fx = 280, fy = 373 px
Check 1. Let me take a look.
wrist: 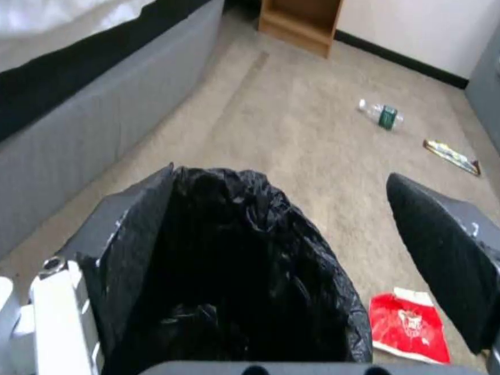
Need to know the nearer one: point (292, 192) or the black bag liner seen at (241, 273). The black bag liner seen at (241, 273)
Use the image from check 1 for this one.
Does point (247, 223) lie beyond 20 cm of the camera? Yep
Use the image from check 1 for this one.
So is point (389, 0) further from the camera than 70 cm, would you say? Yep
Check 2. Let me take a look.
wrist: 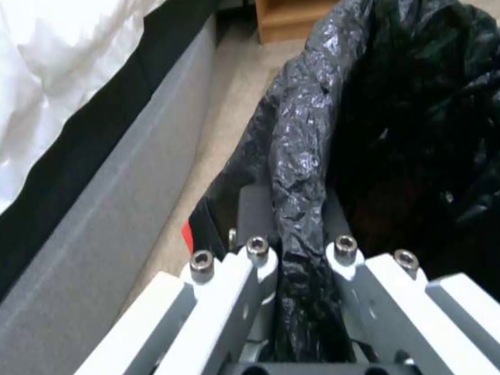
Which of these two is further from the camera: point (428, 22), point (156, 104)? Point (156, 104)
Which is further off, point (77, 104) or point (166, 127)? Point (166, 127)
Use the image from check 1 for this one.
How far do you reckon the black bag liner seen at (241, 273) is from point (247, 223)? ~6.3 cm
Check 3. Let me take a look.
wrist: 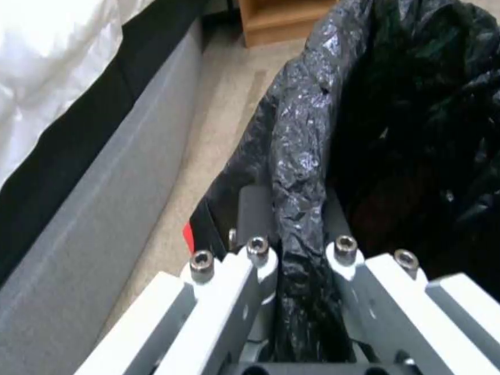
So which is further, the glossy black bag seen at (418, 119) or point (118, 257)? Point (118, 257)
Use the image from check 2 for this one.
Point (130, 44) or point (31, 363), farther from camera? Point (130, 44)
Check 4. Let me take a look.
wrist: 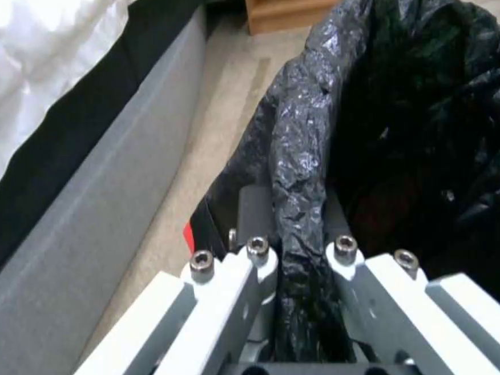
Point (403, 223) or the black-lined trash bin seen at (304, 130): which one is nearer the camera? The black-lined trash bin seen at (304, 130)
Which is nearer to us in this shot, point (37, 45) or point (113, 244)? Point (37, 45)
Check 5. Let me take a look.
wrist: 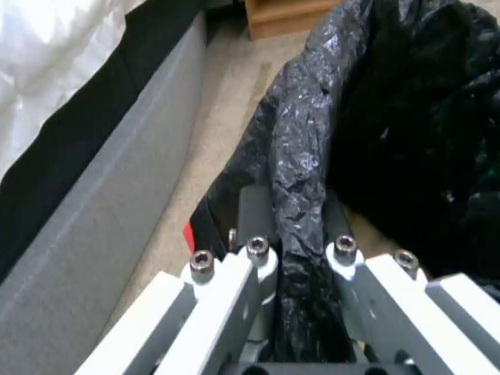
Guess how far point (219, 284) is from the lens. ~8.0 cm
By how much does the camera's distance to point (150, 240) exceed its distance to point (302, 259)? ~51.0 cm
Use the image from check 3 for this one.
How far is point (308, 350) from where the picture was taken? ~9.4 cm
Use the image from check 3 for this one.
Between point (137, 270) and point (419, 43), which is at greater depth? Point (137, 270)
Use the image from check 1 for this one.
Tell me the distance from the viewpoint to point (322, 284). ~26.4 cm
